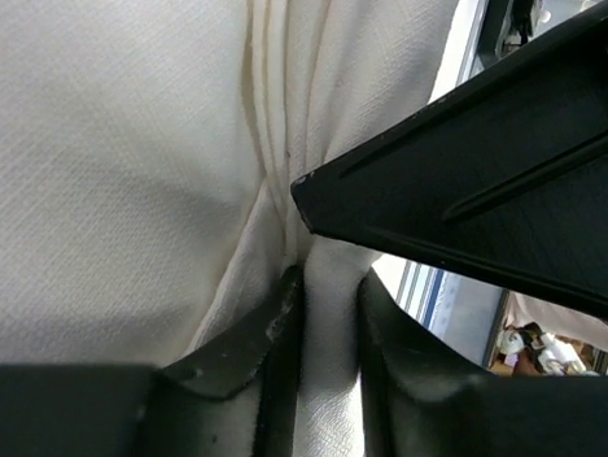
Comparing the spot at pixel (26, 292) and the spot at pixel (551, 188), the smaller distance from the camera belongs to the spot at pixel (26, 292).
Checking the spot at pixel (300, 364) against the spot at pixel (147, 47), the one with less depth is the spot at pixel (147, 47).
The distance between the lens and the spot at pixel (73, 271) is 8.2 centimetres.
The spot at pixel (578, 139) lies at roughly 10.1 centimetres from the camera.
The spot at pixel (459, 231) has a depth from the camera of 10.8 centimetres.
